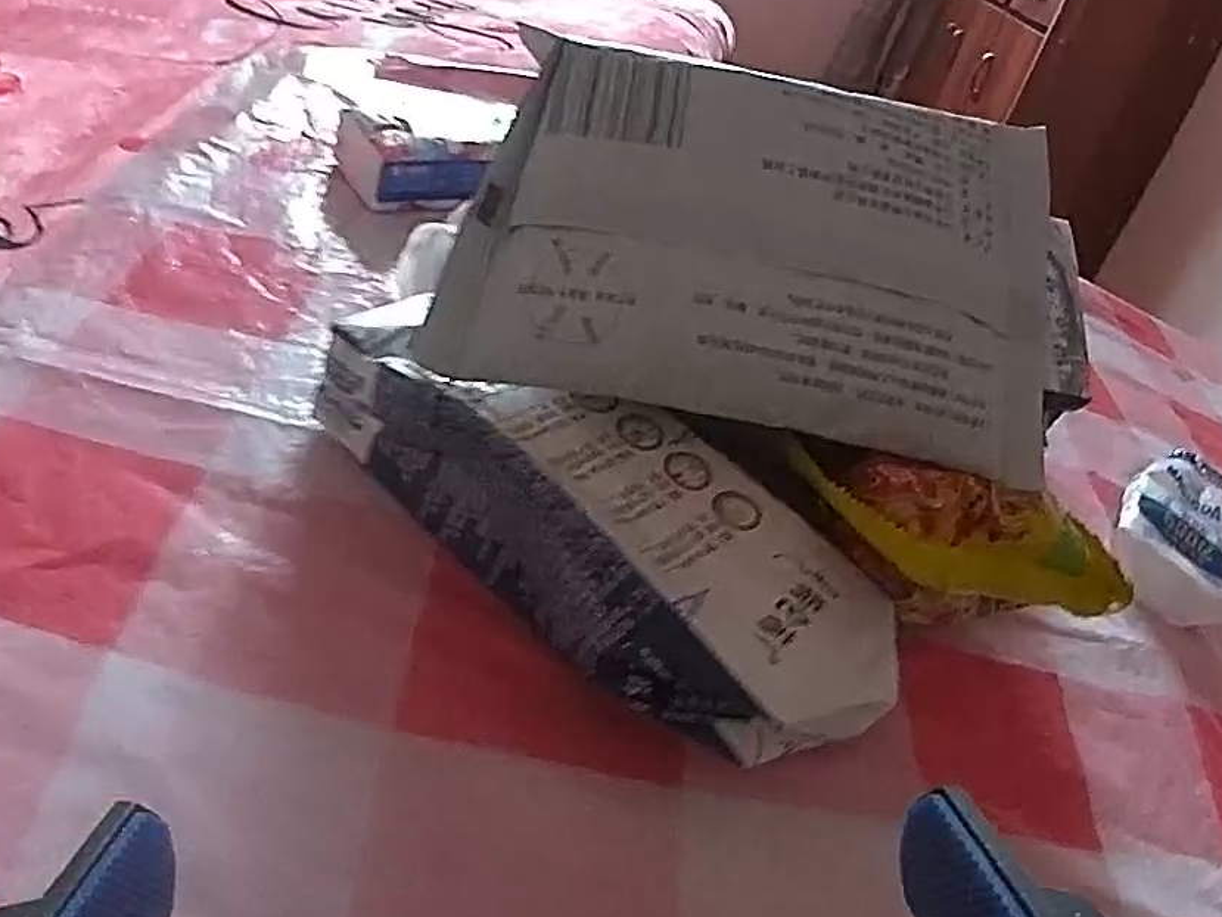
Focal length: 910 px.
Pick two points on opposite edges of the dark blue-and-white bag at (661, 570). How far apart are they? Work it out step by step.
Real size ≈ 13.9 cm
Edges: (353, 318), (859, 732)
Size in pixels = √((859 - 353)² + (732 - 318)²) = 654 px
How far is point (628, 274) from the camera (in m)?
0.187
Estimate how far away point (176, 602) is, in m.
0.173
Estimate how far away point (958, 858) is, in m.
0.094
